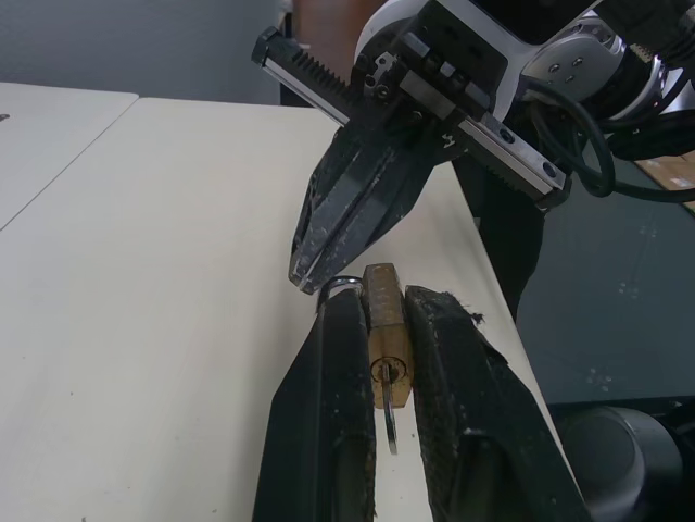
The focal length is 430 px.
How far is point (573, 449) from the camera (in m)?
0.35
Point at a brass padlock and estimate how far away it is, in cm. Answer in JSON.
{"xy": [387, 336], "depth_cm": 8.8}
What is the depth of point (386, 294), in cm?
9.8
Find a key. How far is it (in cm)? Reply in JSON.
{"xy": [389, 405], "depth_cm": 8.7}
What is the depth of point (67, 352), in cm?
24.2
